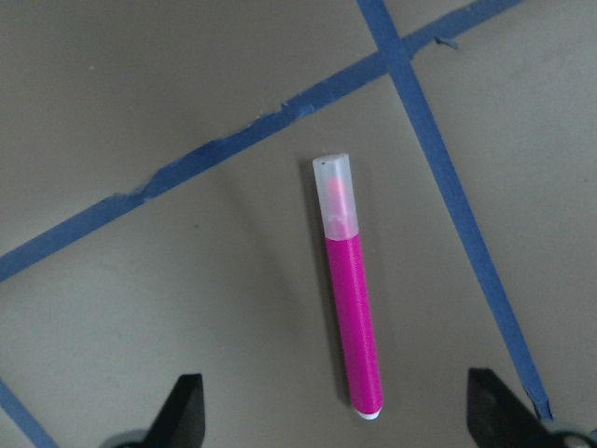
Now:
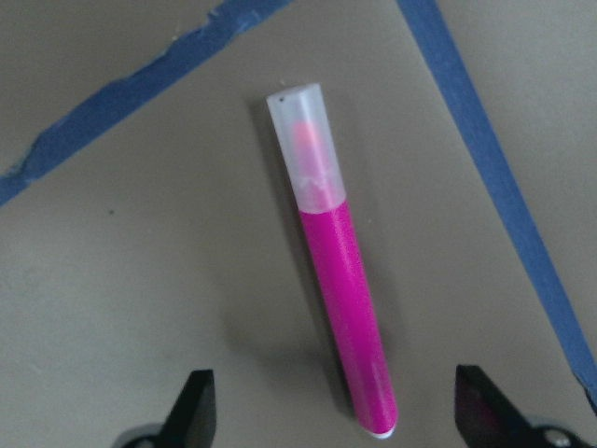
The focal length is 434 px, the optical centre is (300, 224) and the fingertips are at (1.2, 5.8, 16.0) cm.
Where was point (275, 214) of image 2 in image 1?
[308, 238]
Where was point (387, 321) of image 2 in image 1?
[380, 327]
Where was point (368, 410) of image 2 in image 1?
[361, 395]
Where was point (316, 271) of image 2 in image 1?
[333, 282]
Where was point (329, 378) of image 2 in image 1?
[332, 368]
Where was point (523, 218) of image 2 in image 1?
[485, 260]
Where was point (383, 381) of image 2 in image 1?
[374, 373]
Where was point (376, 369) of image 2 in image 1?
[369, 364]
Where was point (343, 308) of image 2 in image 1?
[349, 312]
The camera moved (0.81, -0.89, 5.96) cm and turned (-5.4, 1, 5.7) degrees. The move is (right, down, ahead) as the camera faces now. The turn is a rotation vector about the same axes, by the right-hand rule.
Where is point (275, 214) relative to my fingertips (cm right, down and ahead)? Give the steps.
Match in image 1: (308, 238)
Lens distortion: small
Without the rotation = (308, 238) rotated by (5.4, -1, -5.7) degrees = (300, 197)
Parallax in x = 300 - 275 = 25 px
Pixels from centre = 300 - 300 = 0 px
Depth = (focal length * move right - pixels from centre * move ahead) / parallax = (434 * 0.81 - 0 * 5.96) / 25 = (351.54 - 0) / 25 = 351.54 / 25 = 14.1 cm
Right of the camera = (x - centre x) * depth / focal length = (275 - 300) * 14.1 / 434 = -0.8 cm
Down from the camera = (y - centre y) * depth / focal length = (214 - 224) * 14.1 / 434 = -0.3 cm
From the fingertips = (right, down, depth) - fingertips = (-0.8, -0.3, 14.1) - (1.2, 5.8, 16.0) = (-2.0, -6.1, -1.9) cm
Between the fingers? no
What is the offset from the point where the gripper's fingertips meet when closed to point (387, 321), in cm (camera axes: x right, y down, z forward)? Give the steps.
Match in image 1: (380, 327)
Lens distortion: small
Without the rotation = (380, 327) rotated by (5.4, -1, -5.7) degrees = (379, 277)
Parallax in y = 277 - 321 = -44 px
Pixels from centre = 277 - 224 = 53 px
Depth = (focal length * move down - pixels from centre * move ahead) / parallax = (434 * (-0.89) - 53 * 5.96) / (-44) = (-386.26 - 315.88) / (-44) = -702.14 / (-44) = 16.0 cm
Right of the camera = (x - centre x) * depth / focal length = (387 - 300) * 16.0 / 434 = 3.2 cm
Down from the camera = (y - centre y) * depth / focal length = (321 - 224) * 16.0 / 434 = 3.6 cm
From the fingertips = (right, down, depth) - fingertips = (3.2, 3.6, 16.0) - (1.2, 5.8, 16.0) = (2.0, -2.2, 0.0) cm
Between the fingers? no
